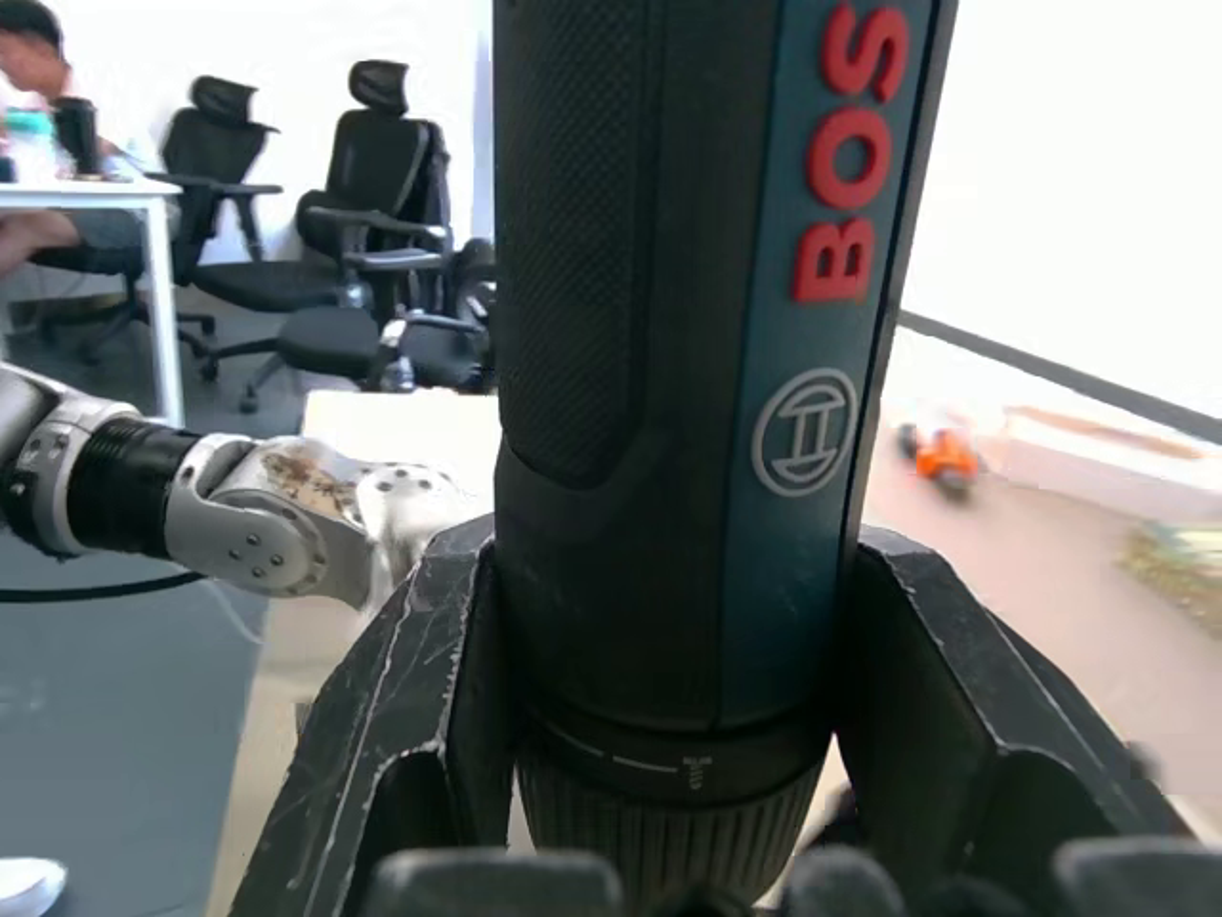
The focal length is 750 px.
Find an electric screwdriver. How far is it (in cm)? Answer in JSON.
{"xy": [711, 157], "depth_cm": 5.3}
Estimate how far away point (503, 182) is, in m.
0.063
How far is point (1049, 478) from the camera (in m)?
0.644
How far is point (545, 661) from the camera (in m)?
0.074
